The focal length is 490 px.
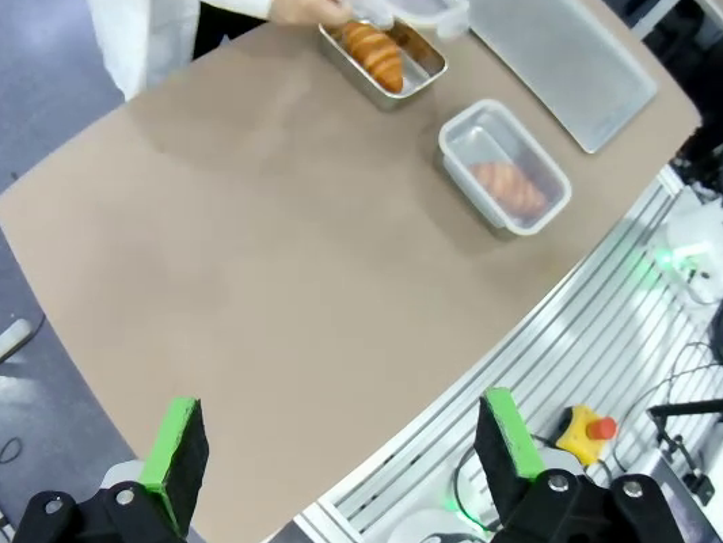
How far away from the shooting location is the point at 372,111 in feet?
2.291

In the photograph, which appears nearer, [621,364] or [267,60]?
[267,60]

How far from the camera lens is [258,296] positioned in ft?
1.986

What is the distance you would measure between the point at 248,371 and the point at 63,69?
1609 mm

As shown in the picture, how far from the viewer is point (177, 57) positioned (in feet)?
2.336

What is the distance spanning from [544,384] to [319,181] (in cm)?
50.5

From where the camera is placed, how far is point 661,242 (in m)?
0.898

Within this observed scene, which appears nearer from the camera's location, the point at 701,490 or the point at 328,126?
the point at 328,126

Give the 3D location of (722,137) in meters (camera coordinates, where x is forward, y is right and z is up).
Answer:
(1.566, 1.471, 0.536)

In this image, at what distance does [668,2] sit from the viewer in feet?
4.588

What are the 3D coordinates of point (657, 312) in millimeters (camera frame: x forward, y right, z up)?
(873, 601, -84)

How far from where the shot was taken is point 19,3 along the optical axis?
1.535 m

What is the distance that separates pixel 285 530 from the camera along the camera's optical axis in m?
1.236

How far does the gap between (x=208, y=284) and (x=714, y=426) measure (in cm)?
105.2

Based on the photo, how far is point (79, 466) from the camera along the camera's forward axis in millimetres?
1230

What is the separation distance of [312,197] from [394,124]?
17.0 cm

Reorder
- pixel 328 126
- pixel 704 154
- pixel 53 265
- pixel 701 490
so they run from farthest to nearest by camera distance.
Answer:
pixel 704 154, pixel 701 490, pixel 328 126, pixel 53 265

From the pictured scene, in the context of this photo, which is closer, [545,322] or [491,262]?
[491,262]

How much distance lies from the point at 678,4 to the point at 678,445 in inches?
78.57

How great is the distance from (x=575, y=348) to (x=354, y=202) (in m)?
0.482

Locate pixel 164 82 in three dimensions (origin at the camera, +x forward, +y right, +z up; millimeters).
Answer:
(653, -290, 281)

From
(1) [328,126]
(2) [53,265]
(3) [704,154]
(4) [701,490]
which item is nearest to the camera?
(2) [53,265]

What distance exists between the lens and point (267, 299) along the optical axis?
60.7 centimetres
